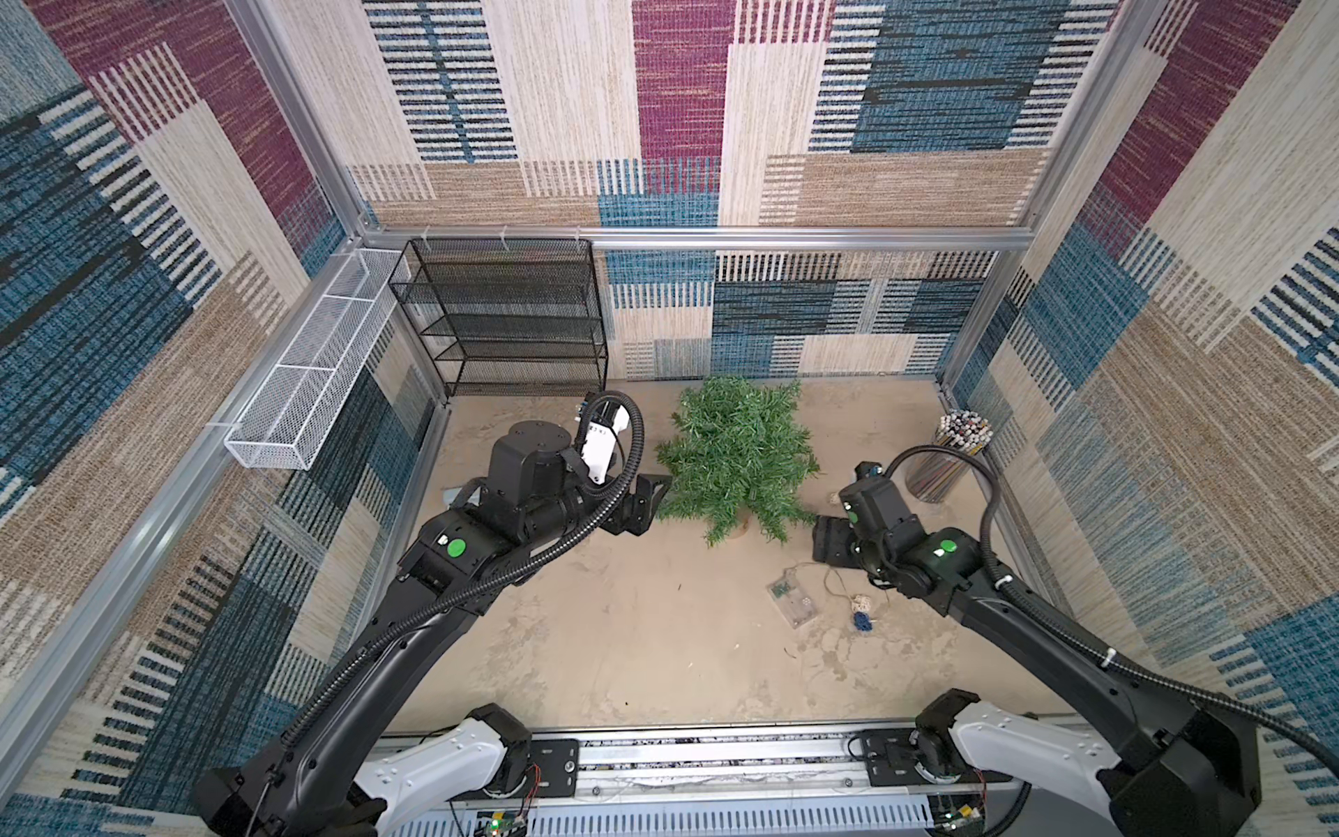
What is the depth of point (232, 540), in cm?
68.3
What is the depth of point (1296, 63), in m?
0.554
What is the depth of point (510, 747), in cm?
63.9
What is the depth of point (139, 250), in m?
0.567
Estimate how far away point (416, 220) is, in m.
0.947
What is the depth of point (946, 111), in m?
0.825
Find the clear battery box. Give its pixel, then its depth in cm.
(787, 591), 90.9 cm
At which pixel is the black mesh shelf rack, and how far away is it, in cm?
(478, 307), 110.5 cm
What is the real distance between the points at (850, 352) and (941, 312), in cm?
20.2
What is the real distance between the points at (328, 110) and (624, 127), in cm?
45.0
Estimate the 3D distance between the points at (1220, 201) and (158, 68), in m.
1.236
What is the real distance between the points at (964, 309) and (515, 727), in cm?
113.4
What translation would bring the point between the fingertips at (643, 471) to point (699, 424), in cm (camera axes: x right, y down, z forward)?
7.4, -6.0, 7.6
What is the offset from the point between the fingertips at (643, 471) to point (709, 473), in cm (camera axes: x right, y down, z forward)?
8.9, 0.9, 9.2
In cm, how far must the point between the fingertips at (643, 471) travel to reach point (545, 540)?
18.3
